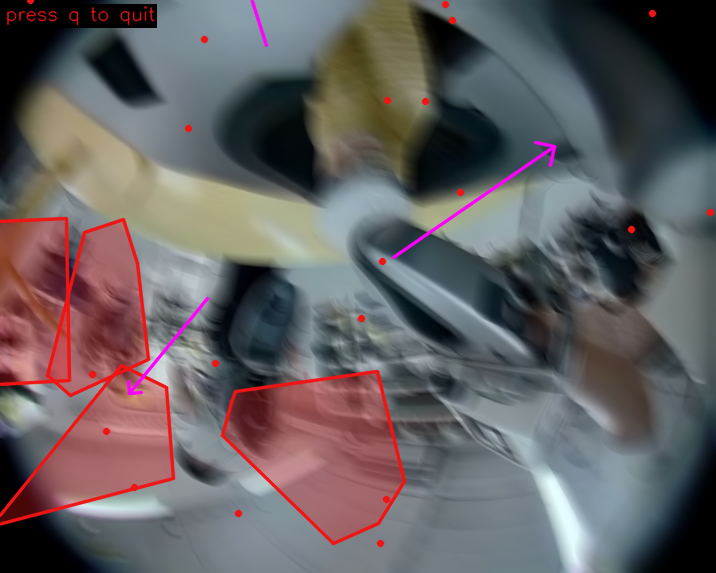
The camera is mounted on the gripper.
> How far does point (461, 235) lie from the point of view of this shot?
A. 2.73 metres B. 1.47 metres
B. 1.47 metres
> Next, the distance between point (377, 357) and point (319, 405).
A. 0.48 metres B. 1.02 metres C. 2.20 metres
C. 2.20 metres
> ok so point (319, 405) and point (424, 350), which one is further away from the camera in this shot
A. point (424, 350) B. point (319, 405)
B. point (319, 405)
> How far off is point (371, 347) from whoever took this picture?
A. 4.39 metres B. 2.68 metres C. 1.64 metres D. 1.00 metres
B. 2.68 metres
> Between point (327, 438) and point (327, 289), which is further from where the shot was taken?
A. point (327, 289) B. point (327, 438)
B. point (327, 438)
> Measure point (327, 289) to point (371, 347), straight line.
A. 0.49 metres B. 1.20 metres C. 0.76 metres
B. 1.20 metres
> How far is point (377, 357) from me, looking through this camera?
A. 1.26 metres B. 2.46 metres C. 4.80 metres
B. 2.46 metres
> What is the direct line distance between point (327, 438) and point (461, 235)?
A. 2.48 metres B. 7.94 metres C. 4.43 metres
C. 4.43 metres
